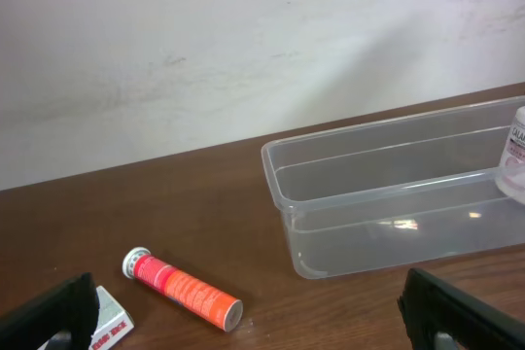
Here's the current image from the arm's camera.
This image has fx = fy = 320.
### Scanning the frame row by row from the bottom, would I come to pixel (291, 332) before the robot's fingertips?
Yes.

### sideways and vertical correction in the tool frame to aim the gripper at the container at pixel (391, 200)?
11.2 centimeters right / 5.8 centimeters down.

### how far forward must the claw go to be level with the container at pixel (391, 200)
14.9 centimeters.

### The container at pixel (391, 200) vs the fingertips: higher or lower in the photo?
Higher.

